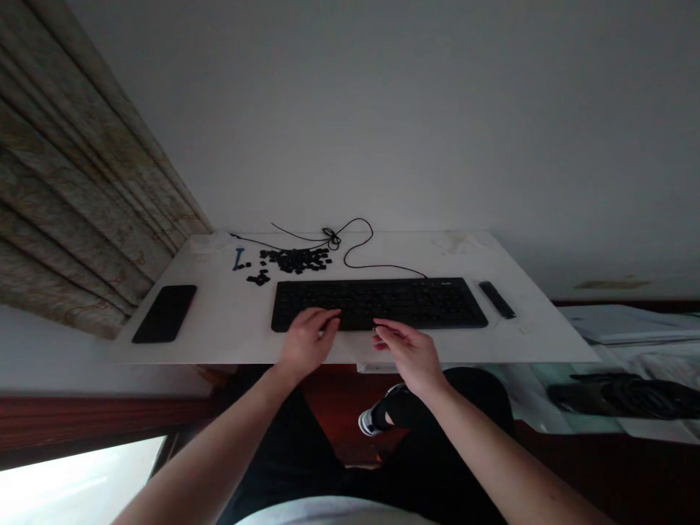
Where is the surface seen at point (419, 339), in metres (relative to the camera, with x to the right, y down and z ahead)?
(0.100, 0.152, 0.352)

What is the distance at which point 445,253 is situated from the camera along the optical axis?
2.041 feet

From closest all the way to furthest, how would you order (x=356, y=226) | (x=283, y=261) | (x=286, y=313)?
(x=286, y=313)
(x=283, y=261)
(x=356, y=226)

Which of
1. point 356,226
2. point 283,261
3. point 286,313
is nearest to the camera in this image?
point 286,313

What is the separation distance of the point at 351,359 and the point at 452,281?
1.005 ft

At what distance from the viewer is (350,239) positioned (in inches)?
24.30

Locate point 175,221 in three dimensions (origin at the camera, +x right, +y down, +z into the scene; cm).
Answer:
(-45.7, -14.4, 54.4)

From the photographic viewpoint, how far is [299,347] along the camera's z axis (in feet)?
1.08

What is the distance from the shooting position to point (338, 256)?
1.931ft

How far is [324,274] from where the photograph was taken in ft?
1.80

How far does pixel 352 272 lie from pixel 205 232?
43.7cm

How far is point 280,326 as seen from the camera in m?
0.43

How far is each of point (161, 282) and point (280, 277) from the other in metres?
0.28

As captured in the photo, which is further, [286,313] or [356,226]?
[356,226]

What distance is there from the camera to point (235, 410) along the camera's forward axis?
282mm

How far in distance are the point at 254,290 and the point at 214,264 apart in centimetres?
16.5

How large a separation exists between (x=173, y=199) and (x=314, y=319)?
0.50 m

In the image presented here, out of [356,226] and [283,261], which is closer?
[283,261]

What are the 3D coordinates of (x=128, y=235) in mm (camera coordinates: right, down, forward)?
(-417, -68, 382)

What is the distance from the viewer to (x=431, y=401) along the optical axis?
12.09 inches

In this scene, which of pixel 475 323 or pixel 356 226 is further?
pixel 356 226

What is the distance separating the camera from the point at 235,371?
0.97 metres

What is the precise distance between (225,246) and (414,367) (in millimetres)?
565
